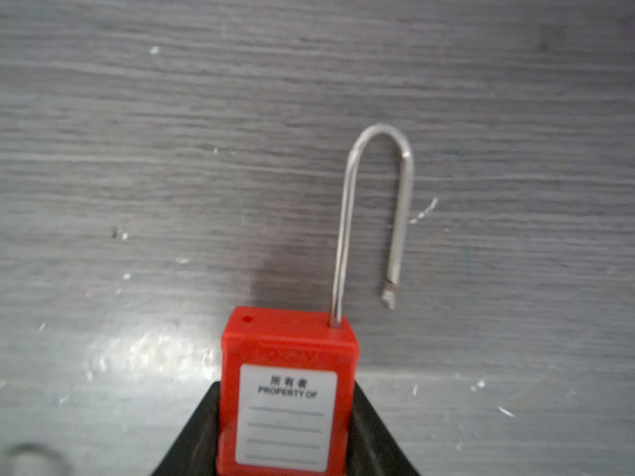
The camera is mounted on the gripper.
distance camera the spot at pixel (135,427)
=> 10.3 cm.
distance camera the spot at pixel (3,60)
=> 7.3 cm.
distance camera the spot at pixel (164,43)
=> 7.9 cm.
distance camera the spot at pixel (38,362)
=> 9.2 cm.
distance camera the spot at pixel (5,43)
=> 7.2 cm.
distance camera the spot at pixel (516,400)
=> 12.2 cm.
